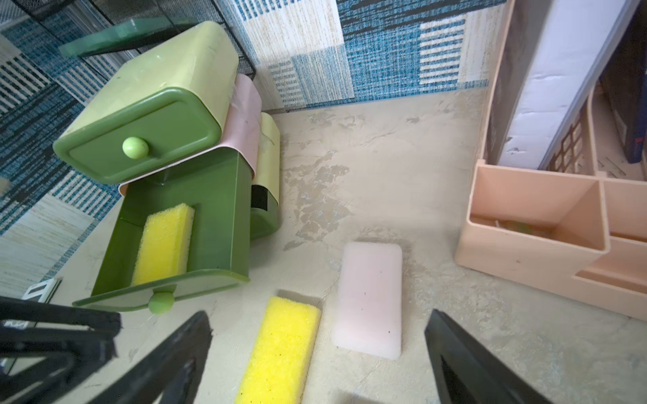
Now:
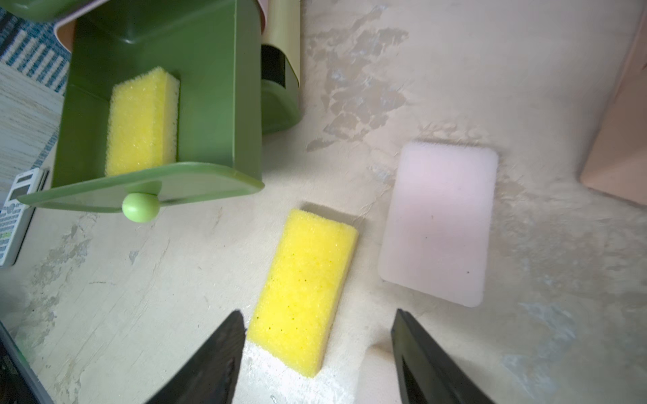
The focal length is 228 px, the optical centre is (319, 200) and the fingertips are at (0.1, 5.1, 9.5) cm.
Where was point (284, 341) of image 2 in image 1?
out of view
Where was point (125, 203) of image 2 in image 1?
[151, 300]
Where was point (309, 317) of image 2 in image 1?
[282, 387]
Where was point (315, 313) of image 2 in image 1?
[287, 382]
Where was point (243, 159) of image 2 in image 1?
[237, 263]
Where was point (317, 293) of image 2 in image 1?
[289, 364]
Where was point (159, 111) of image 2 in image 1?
[179, 232]
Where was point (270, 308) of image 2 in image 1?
[252, 383]
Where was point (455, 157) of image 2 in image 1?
[376, 250]
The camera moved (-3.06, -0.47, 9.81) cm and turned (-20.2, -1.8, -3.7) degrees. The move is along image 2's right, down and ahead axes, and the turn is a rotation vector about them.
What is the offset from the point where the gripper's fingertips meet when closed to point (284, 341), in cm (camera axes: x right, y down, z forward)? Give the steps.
In image 1: out of view, so can't triangulate
Depth: about 18.8 cm
Right of the camera: about -2.9 cm
Down from the camera: about 10.9 cm
Offset = (right, down, depth) - fingertips = (-2.9, 10.9, 18.8) - (0.1, 5.1, 9.5) = (-3.0, 5.8, 9.3) cm
Between the fingers? no
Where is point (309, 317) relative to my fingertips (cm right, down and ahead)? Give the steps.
In image 1: (282, 387)
Lens distortion: small, but non-square pixels can throw off triangulation
Depth: about 19.0 cm
Right of the camera: about -0.9 cm
Down from the camera: about 9.2 cm
Offset = (right, down, depth) - fingertips = (-0.9, 9.2, 19.0) - (0.1, 5.1, 9.5) = (-1.0, 4.1, 9.5) cm
Between the fingers? no
